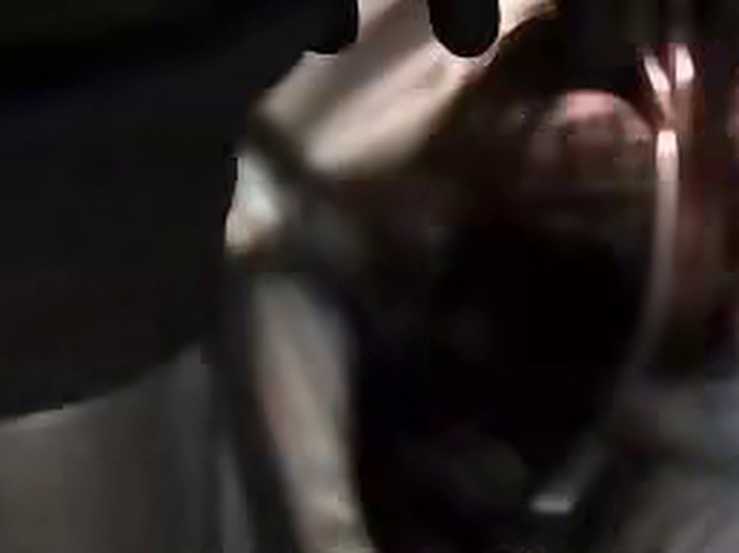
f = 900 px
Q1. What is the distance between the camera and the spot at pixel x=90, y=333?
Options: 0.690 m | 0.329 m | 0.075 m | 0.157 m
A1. 0.075 m

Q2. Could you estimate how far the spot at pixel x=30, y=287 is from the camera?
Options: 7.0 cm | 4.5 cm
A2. 7.0 cm

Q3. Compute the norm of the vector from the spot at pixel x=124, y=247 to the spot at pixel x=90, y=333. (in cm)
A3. 0.8 cm

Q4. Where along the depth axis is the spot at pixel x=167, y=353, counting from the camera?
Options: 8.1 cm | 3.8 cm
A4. 8.1 cm

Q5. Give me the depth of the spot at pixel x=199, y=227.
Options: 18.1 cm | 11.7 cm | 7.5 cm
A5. 7.5 cm

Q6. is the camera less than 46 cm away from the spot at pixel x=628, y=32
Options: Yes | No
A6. Yes

